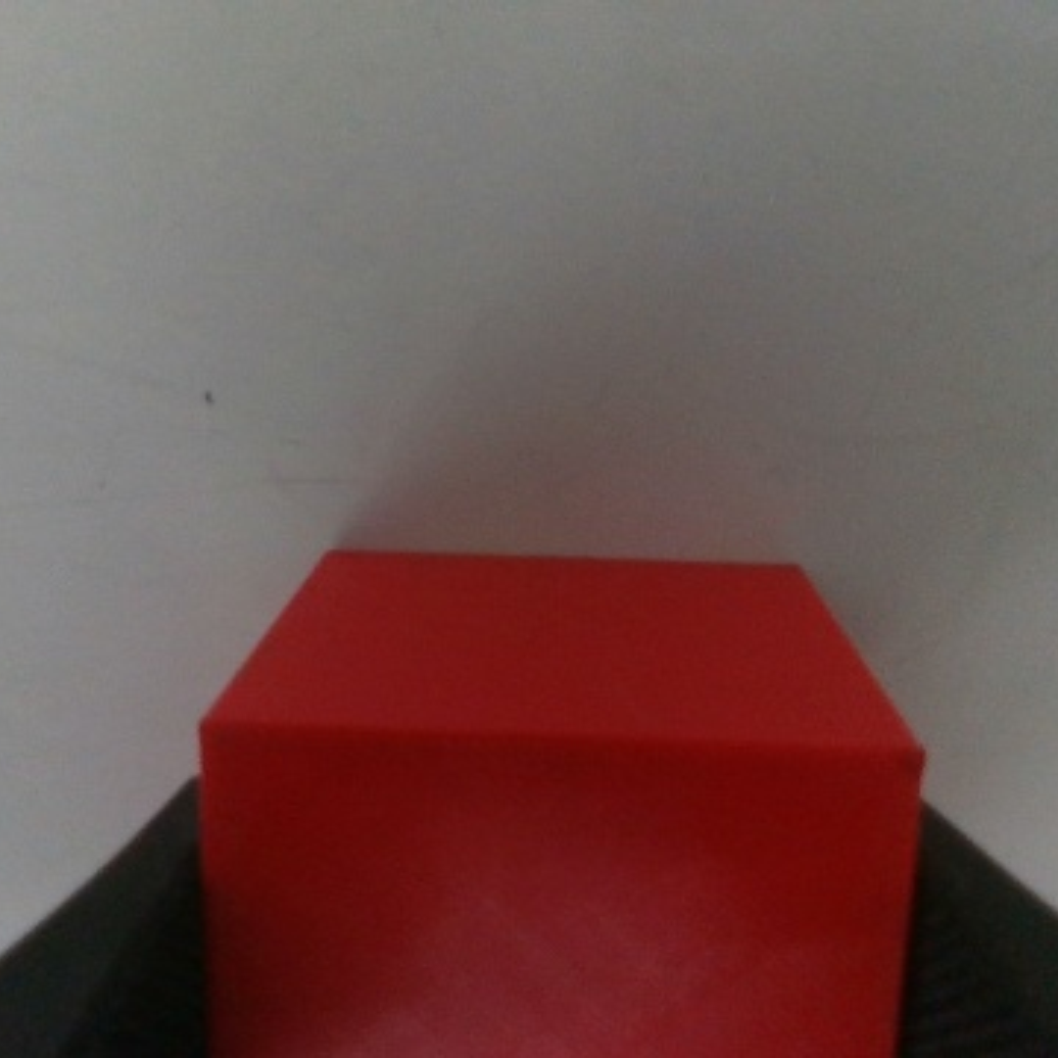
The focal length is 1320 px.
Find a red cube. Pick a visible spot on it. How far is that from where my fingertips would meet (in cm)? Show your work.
Where the fingertips would meet: pixel (533, 894), depth ≈ 11.9 cm
Red cube: pixel (565, 759), depth ≈ 9.2 cm
Forward = object depth - fingertip depth = 9.2 - 11.9 = -2.7 cm
Right of the fingertips ≈ 0.1 cm
Down from the fingertips ≈ -1.7 cm
Distance = sqrt(forward^2 + right^2 + down^2) = sqrt((-2.7)^2 + 0.1^2 + (-1.7)^2) = 3.2 cm
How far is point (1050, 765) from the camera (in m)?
0.138
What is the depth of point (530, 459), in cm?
13.7
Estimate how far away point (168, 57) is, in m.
0.132
